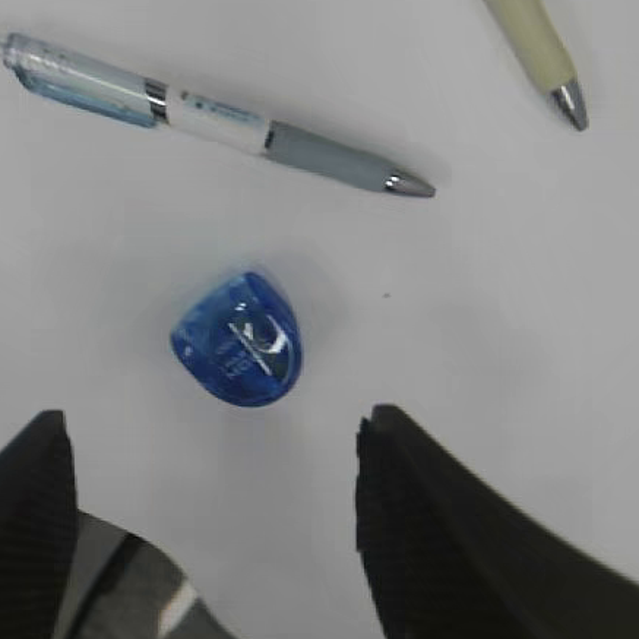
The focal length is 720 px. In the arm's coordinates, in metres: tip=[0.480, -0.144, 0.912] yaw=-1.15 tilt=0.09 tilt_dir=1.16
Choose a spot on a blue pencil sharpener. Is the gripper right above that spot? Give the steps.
Blue pencil sharpener: pixel (239, 337)
Going straight down, the gripper lands at: (230, 224)
Gap right in the image ≈ 0.004 m
Gap up in the image ≈ -0.031 m
Image right, in the arm's axes = (cos(yaw), sin(yaw)) = (cos(-1.15), sin(-1.15)) = (0.408, -0.913)
Image up, in the arm's axes = (-sin(yaw), cos(yaw)) = (0.913, 0.408)
Move = gap right × image right + gap up × image up = 0.004 × (0.408, -0.913) + (-0.031) × (0.913, 0.408) = (-0.027, -0.016) m
Goal = tip + move = (0.480, -0.144) + (-0.027, -0.016) = (0.453, -0.160) m
Distance to move = √((-0.027)² + (-0.016)²) = 0.031 m
Lined up (within 0.02 m)? 0.031 ≥ 0.02, so no
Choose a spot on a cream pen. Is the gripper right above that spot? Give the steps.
Cream pen: pixel (527, 21)
Going straight down, the gripper lands at: (230, 224)
Gap right in the image ≈ 0.084 m
Gap up in the image ≈ 0.063 m
Image right, in the arm's axes = (cos(yaw), sin(yaw)) = (cos(-1.15), sin(-1.15)) = (0.408, -0.913)
Image up, in the arm's axes = (-sin(yaw), cos(yaw)) = (0.913, 0.408)
Move = gap right × image right + gap up × image up = 0.084 × (0.408, -0.913) + 0.063 × (0.913, 0.408) = (0.092, -0.051) m
Goal = tip + move = (0.480, -0.144) + (0.092, -0.051) = (0.572, -0.195) m
Distance to move = √(0.092² + (-0.051)²) = 0.105 m
Lined up (within 0.02 m)? 0.105 ≥ 0.02, so no
